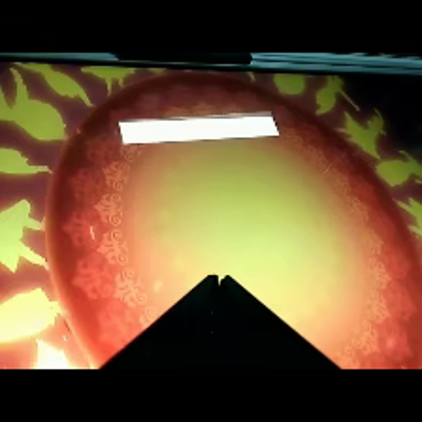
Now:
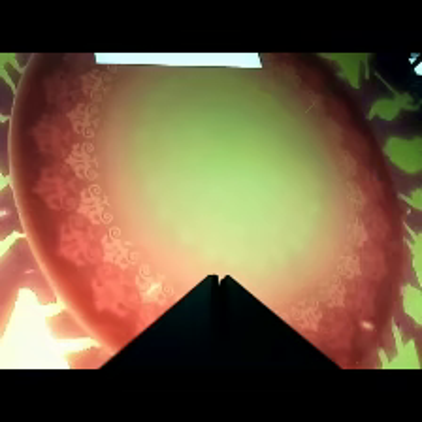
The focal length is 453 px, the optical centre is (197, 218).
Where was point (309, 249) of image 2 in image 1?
[334, 301]
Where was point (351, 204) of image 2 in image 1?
[372, 254]
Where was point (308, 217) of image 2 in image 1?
[329, 269]
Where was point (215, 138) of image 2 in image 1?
[233, 200]
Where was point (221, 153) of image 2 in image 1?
[239, 213]
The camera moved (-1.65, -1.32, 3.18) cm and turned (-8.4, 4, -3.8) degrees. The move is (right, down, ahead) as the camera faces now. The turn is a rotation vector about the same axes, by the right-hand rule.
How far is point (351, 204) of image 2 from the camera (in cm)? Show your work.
In image 1: (372, 254)
Lens distortion: small
With the camera's turn undone = (372, 254) rotated by (8.4, -4, 3.8) degrees = (336, 198)
Parallax in x = 336 - 351 = -15 px
Pixels from centre = 336 - 197 = 139 px
Depth = (focal length × move right - pixels from centre × move ahead) / parallax = (453 × (-1.65) - 139 × 3.18) / (-15) = (-747.45 - 442.02) / (-15) = -1189.47 / (-15) = 79.3 cm
